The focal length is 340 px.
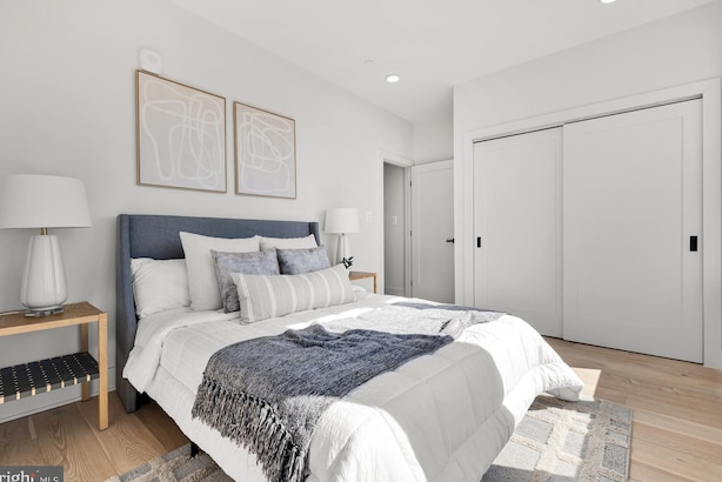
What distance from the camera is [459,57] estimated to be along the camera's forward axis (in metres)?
3.30

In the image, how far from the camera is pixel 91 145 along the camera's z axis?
2135 mm

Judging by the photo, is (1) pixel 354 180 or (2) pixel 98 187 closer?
(2) pixel 98 187

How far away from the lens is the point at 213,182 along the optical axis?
2.71 m

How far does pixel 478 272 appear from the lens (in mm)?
3880

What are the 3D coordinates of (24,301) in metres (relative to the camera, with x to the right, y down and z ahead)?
(-1.72, 0.31, 1.75)

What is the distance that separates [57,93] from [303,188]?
1924mm

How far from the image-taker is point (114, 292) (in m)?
2.24

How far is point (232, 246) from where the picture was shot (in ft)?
7.71

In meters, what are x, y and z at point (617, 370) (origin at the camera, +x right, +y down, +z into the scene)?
(1.92, 0.97, 2.59)

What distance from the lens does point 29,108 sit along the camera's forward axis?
1.94 meters

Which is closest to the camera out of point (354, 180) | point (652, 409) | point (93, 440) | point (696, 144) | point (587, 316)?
point (93, 440)

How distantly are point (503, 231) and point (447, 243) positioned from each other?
120 centimetres

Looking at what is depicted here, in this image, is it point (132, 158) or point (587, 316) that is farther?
point (587, 316)

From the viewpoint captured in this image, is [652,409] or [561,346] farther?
[561,346]

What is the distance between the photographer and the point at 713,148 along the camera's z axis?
2.59m

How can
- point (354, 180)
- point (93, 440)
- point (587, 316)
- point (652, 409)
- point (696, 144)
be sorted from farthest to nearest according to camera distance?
point (354, 180) → point (587, 316) → point (696, 144) → point (652, 409) → point (93, 440)

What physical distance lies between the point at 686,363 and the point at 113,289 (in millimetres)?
4250

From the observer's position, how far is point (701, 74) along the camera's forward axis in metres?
2.64

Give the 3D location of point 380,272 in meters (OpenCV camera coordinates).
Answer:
(0.25, 0.41, 4.50)

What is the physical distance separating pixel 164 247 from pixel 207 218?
380 mm

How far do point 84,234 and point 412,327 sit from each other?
2066mm

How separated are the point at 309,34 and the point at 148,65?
127 cm
